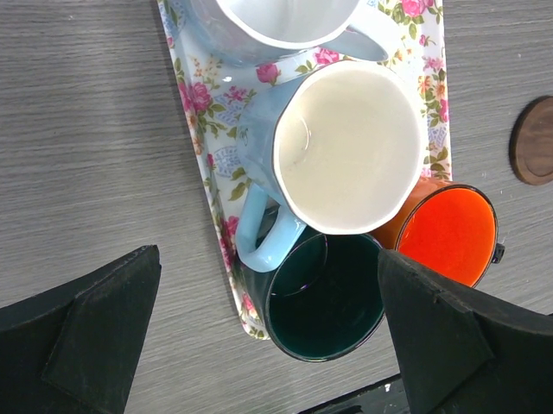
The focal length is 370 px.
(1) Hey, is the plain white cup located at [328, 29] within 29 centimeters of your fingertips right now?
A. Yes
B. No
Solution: A. Yes
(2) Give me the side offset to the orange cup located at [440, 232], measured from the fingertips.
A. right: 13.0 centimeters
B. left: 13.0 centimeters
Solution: A. right: 13.0 centimeters
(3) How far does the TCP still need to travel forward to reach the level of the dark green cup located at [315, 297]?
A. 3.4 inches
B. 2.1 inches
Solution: B. 2.1 inches
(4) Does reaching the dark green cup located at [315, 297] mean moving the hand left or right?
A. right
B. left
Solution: A. right
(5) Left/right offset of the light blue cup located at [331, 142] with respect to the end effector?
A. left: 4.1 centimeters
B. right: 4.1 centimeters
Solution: B. right: 4.1 centimeters
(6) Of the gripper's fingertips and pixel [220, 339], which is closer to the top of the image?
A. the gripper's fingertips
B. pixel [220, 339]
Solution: A. the gripper's fingertips
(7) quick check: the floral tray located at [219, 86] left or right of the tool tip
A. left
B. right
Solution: A. left
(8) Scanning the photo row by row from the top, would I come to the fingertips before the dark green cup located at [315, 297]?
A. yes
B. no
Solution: A. yes
